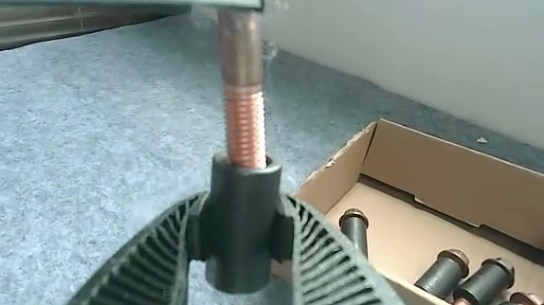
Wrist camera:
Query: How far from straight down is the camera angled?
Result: 57°
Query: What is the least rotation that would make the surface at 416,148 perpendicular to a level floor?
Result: 24°
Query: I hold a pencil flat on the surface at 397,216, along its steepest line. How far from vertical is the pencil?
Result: 90°
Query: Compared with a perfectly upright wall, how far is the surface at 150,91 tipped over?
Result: 90°
